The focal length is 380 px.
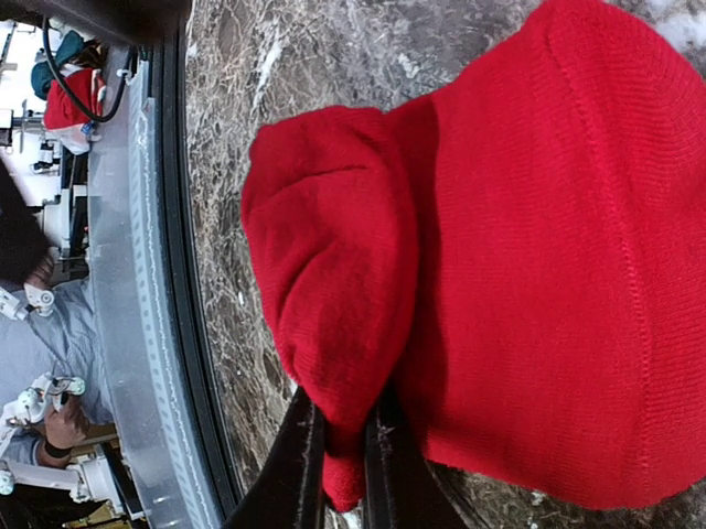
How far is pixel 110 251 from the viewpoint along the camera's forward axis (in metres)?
0.365

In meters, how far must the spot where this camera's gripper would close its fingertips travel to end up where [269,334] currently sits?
0.058

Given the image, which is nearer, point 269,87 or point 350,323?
point 350,323

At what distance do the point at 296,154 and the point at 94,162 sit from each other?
1.867 ft

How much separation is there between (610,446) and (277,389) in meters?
0.110

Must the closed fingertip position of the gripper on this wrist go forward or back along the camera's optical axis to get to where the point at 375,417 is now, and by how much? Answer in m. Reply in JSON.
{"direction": "back", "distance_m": 0.017}

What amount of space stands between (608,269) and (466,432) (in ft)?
0.138

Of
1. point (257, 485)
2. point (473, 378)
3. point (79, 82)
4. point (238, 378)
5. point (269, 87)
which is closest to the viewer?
point (257, 485)

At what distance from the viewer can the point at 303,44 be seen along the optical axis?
4.25 inches

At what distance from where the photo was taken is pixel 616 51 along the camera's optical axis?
0.124 ft

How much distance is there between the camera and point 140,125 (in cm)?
24.2

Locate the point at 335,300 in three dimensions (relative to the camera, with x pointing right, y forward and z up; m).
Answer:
(-0.001, 0.068, -0.006)

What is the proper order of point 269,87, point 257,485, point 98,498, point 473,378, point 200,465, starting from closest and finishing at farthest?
1. point 257,485
2. point 473,378
3. point 269,87
4. point 200,465
5. point 98,498

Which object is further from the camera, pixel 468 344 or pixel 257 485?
pixel 468 344

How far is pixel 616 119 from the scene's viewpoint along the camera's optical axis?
0.041 meters

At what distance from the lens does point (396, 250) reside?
6.7cm

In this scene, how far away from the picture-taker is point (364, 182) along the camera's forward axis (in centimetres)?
6.8

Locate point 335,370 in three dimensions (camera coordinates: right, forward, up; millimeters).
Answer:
(-1, 67, -19)

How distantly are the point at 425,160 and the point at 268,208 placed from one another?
3.3cm

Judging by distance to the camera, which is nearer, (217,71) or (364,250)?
(364,250)

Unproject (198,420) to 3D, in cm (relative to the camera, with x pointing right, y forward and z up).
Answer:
(-8.8, 20.6, -9.5)

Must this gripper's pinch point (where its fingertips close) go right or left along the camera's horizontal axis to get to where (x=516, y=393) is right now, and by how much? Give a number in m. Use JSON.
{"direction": "right", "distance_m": 0.030}

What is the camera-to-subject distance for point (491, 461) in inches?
2.52

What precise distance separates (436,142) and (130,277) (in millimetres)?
293

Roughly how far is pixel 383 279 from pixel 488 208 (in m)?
0.022

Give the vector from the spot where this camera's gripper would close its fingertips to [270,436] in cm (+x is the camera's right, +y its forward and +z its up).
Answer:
(-3.0, 5.9, -3.9)

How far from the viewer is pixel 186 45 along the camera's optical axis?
0.187 meters
